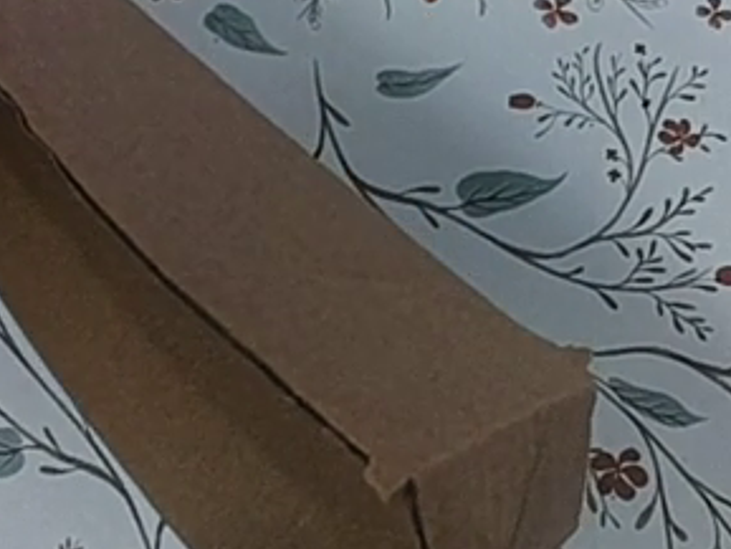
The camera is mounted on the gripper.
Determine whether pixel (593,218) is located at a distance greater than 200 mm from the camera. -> Yep.
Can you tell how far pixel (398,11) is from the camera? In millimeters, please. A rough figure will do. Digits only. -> 270
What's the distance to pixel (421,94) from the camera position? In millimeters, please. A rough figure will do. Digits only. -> 261
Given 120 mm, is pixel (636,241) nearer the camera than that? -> Nope.
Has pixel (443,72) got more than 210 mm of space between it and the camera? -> Yep.
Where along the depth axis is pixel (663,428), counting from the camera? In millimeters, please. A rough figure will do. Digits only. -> 229
